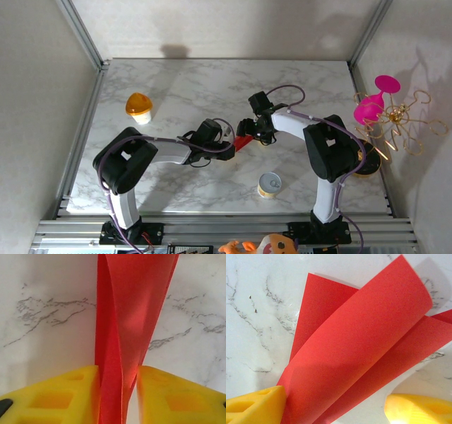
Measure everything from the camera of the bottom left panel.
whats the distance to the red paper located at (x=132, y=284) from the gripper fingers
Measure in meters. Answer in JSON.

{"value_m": 0.04}

